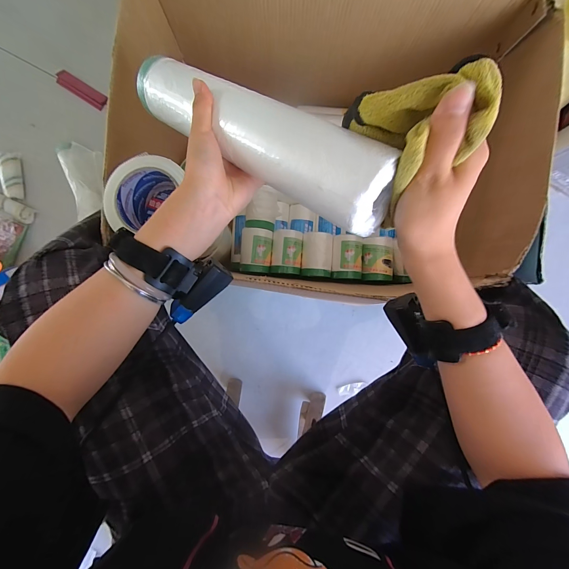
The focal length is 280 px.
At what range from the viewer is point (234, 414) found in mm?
414

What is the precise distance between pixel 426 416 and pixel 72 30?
181.1 cm

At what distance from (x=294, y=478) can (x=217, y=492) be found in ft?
0.348

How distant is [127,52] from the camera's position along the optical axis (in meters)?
0.398

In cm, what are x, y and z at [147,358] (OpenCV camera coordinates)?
(-15.2, 8.3, 31.1)

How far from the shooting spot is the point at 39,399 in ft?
0.674

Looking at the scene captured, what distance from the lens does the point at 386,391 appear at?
0.375 m

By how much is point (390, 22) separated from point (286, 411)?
2.654 ft

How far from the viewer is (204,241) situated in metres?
0.251

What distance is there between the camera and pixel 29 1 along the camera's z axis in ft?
3.378

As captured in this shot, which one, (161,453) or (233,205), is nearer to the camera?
(233,205)

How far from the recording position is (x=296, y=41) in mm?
518

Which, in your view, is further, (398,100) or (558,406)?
(558,406)

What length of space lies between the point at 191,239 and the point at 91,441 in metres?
0.223

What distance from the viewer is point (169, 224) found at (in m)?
0.239

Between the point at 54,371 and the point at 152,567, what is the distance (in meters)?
0.235

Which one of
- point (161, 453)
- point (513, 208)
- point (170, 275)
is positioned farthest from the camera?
point (513, 208)

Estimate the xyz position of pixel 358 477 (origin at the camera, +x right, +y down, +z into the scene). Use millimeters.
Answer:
(89, 232, 335)

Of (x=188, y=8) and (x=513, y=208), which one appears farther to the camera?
(x=188, y=8)

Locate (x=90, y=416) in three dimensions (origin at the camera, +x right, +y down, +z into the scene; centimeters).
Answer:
(-19.1, 13.0, 27.4)

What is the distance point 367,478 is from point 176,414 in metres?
0.238

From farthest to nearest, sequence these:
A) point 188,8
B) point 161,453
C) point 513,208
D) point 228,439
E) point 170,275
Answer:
point 188,8 > point 513,208 > point 228,439 > point 161,453 > point 170,275

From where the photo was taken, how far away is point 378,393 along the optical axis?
385 millimetres
